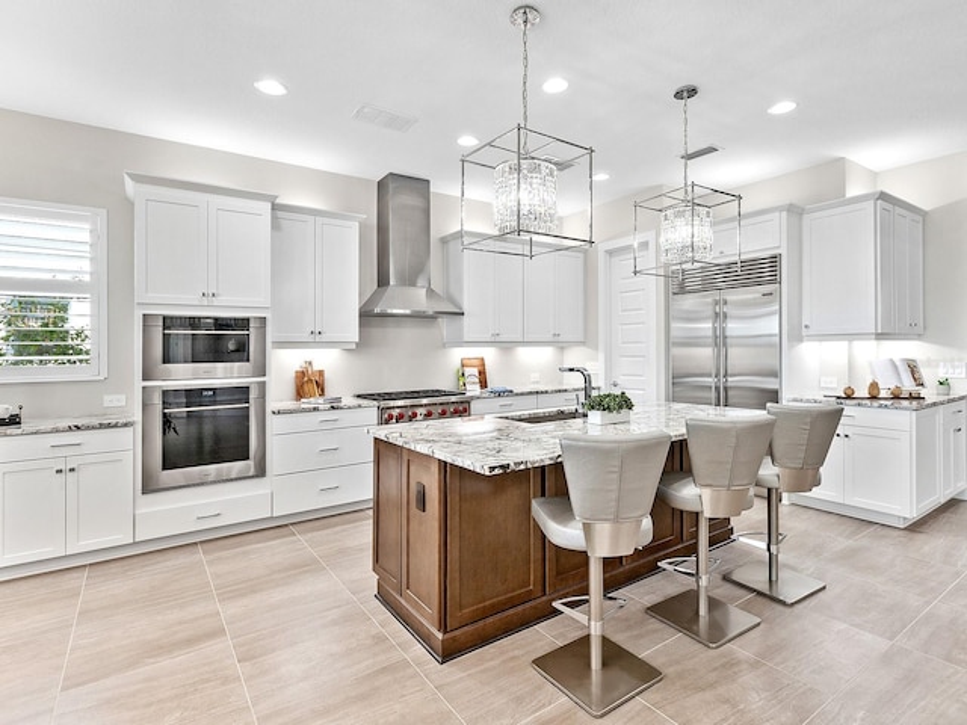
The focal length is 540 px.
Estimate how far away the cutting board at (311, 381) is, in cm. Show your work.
Opposite edges: (304, 367), (304, 399)
Actual size ≈ 28.8 cm
Apparent size = 399 - 367 = 32 px
Depth = focal length × actual size / apparent size = 540 × 28.8 / 32 = 486.0 cm
